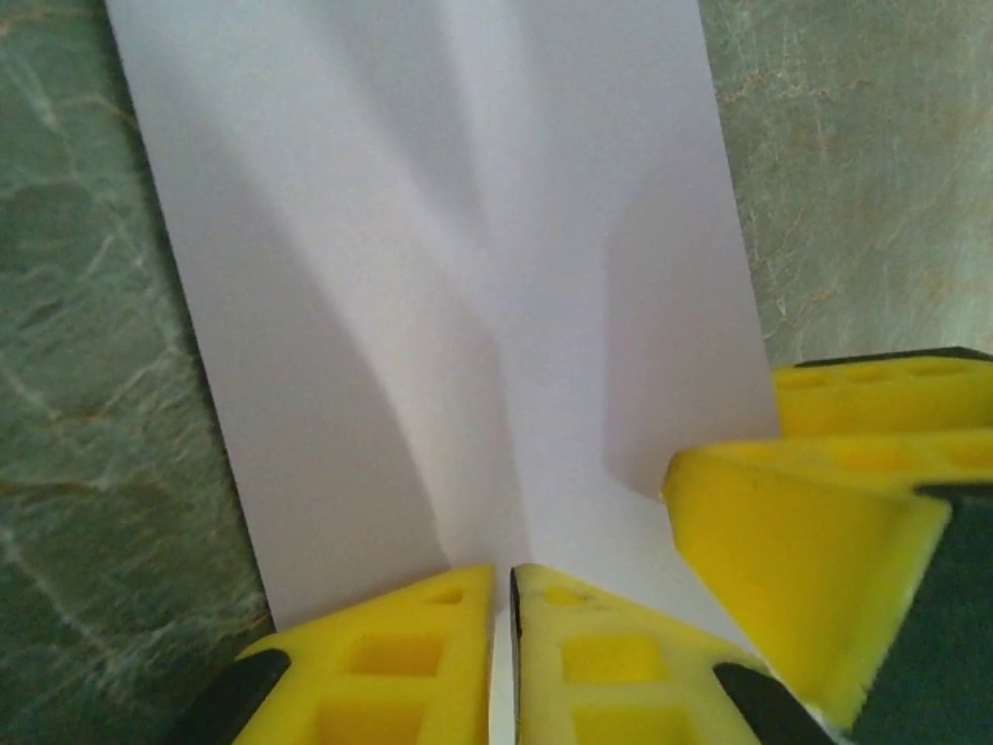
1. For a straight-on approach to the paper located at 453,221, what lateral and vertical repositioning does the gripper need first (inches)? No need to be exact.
left by 0 inches, then up by 2 inches
